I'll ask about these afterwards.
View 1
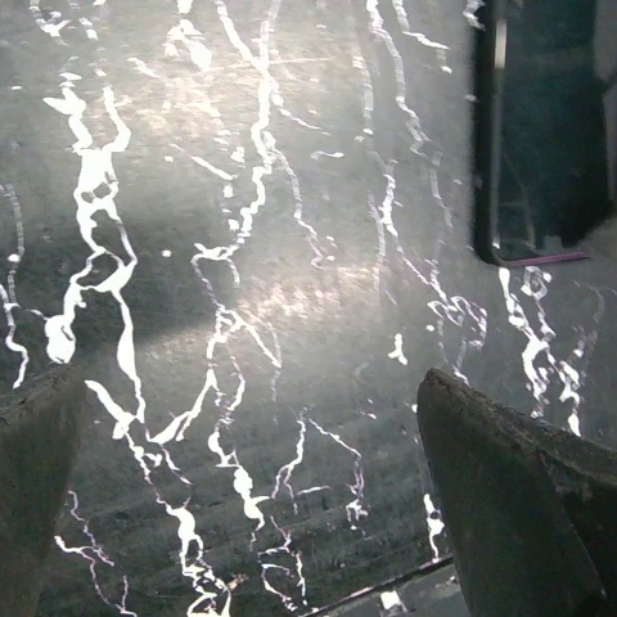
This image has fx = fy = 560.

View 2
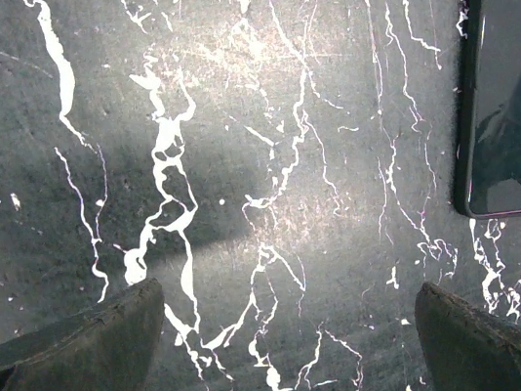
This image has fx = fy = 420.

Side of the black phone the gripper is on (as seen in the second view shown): left
